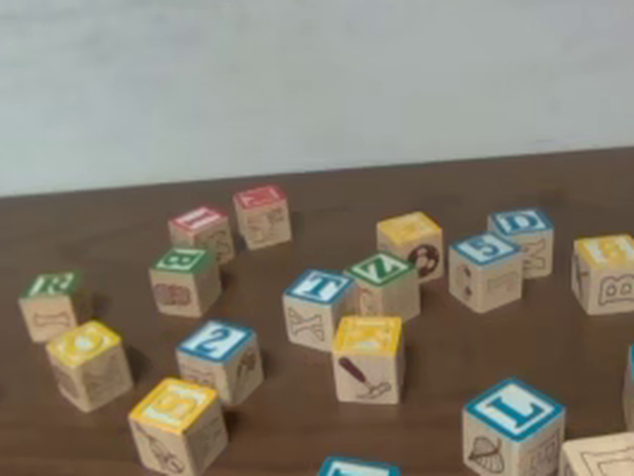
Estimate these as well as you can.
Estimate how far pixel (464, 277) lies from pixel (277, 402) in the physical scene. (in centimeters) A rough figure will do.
~13 cm
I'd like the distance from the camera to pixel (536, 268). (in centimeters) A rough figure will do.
~45 cm
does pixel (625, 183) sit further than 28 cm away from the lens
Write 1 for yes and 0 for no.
1
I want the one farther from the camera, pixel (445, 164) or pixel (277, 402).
pixel (445, 164)
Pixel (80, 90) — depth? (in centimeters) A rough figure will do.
~61 cm
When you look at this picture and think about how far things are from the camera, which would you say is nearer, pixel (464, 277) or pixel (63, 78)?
pixel (464, 277)
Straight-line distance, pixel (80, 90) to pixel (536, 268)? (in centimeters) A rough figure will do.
~37 cm
